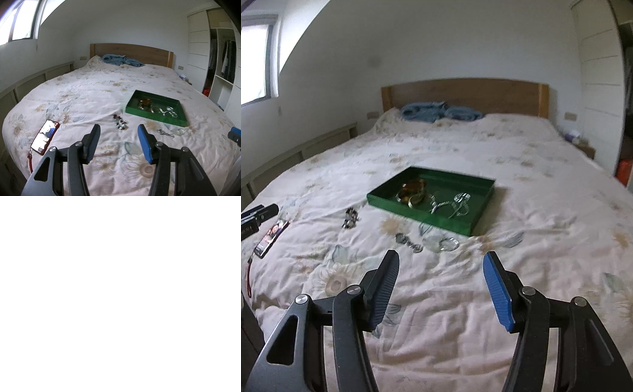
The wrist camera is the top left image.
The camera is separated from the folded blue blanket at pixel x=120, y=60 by 1.504 metres.
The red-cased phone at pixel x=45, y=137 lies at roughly 0.243 metres from the camera.
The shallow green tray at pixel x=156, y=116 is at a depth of 0.367 metres.
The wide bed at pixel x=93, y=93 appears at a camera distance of 0.560 metres.
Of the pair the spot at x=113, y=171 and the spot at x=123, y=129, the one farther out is the spot at x=123, y=129.
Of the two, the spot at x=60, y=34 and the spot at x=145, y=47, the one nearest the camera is the spot at x=60, y=34.
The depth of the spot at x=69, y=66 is 1.815 metres.
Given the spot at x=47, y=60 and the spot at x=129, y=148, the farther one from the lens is the spot at x=47, y=60.
